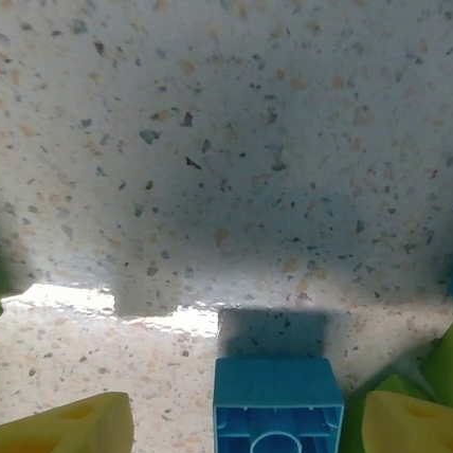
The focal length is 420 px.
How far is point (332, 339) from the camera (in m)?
0.12
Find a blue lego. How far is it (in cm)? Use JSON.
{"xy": [277, 408], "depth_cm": 11.0}
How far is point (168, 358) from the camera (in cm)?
12.1
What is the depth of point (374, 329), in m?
0.12
